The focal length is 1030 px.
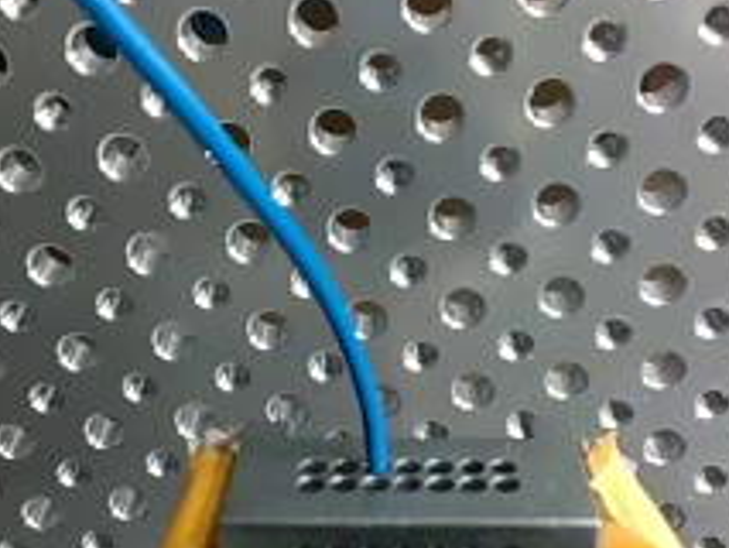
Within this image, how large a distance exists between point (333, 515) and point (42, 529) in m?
0.150

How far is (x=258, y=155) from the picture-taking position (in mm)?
196

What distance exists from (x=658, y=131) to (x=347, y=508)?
113 mm

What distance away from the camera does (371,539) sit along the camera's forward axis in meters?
0.106

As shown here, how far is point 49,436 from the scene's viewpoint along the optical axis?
22.5 cm

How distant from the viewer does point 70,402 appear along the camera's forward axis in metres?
0.221

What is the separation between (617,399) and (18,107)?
0.132 meters

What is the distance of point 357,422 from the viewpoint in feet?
0.727

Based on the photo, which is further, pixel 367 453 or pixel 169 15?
pixel 169 15

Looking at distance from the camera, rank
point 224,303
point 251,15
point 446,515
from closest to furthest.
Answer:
point 446,515 < point 251,15 < point 224,303

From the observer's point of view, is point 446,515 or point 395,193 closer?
point 446,515

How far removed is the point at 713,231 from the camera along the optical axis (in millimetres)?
203

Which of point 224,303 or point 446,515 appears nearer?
point 446,515

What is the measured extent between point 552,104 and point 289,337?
0.071m

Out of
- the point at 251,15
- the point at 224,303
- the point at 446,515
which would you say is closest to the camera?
the point at 446,515

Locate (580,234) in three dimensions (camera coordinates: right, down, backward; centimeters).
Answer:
(4.2, -0.8, -20.1)

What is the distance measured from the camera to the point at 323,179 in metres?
0.197

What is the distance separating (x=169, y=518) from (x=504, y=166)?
110 millimetres

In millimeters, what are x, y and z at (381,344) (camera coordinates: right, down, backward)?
(4, 15, -212)

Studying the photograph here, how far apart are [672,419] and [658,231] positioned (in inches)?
1.76

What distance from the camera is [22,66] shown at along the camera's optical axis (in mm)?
189

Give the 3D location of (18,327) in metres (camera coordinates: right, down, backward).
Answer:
(-0.071, 0.011, -0.213)

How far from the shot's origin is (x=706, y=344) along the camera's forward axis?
0.691ft
